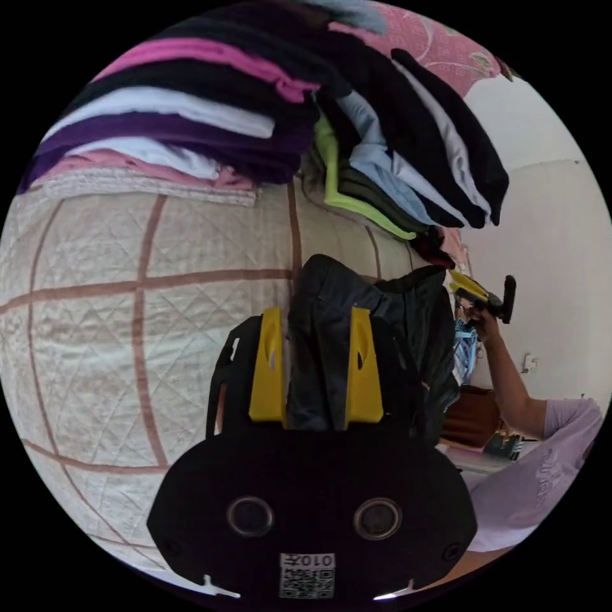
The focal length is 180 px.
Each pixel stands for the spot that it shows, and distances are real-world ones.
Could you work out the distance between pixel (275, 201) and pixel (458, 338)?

Around 36.3 inches, point to point.

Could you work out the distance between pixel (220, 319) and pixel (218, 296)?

Around 1.1 inches, point to point.

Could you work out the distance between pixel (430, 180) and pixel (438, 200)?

Around 2.5 inches, point to point.

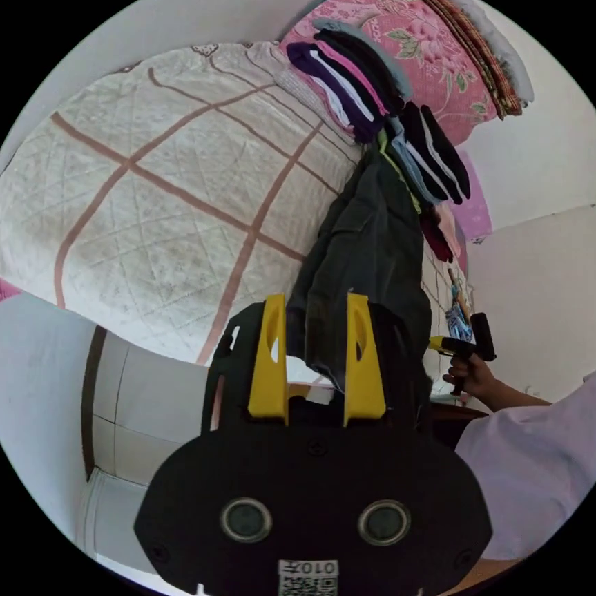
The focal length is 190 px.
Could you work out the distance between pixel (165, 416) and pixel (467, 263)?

Around 117.0 inches, point to point.

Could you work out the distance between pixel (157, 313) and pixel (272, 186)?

Around 10.9 inches, point to point.

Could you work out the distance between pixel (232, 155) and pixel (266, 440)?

Around 14.9 inches, point to point.

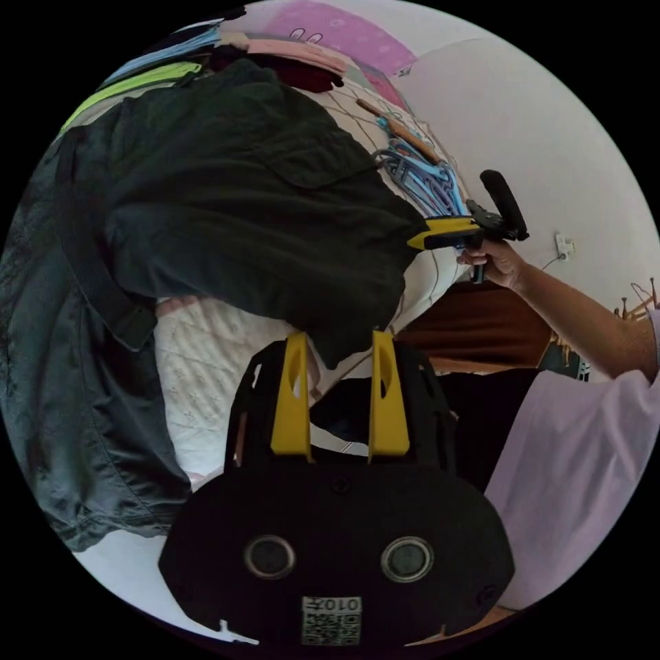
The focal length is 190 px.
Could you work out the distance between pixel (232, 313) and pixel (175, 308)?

Around 2.3 inches, point to point.

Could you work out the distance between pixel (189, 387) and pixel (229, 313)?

Around 3.3 inches, point to point.

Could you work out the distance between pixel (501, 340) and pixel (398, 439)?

Around 35.3 inches, point to point.

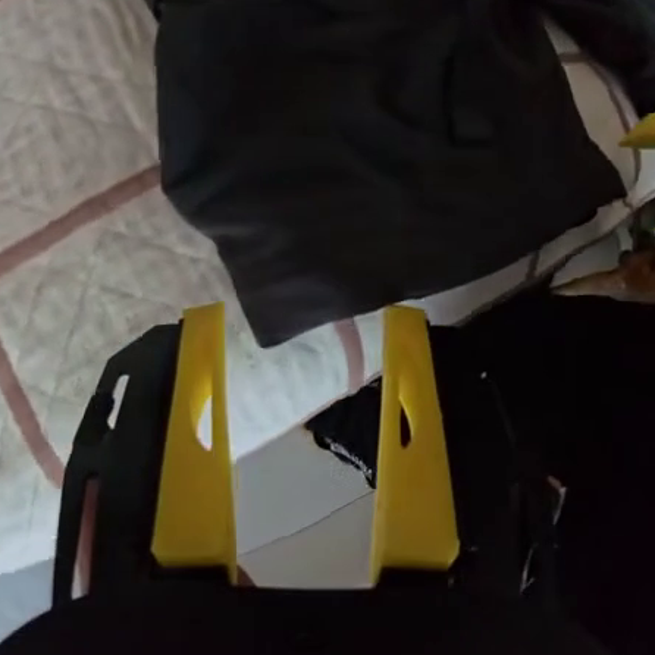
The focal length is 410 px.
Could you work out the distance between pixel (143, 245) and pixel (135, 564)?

Around 8.2 inches, point to point.

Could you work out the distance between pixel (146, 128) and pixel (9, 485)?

Around 9.8 inches, point to point.

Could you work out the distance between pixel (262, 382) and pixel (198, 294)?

Around 2.7 inches, point to point.

